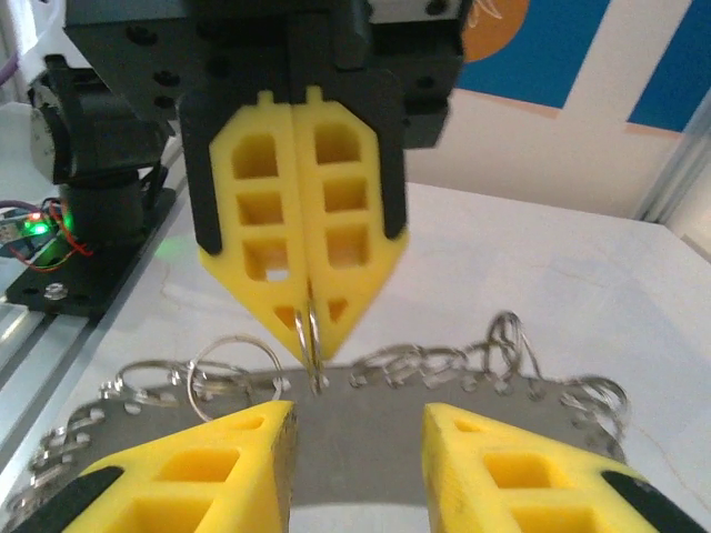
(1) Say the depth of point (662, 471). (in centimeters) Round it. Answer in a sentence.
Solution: In this image, the depth of point (662, 471) is roughly 30 centimetres.
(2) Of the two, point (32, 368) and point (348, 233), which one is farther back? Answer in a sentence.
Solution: Of the two, point (32, 368) and point (348, 233), the farther is point (32, 368).
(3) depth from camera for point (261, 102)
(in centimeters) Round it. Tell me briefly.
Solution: The depth at point (261, 102) is 10 centimetres.
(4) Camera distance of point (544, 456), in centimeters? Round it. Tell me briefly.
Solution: Looking through the camera, point (544, 456) is about 7 centimetres away.
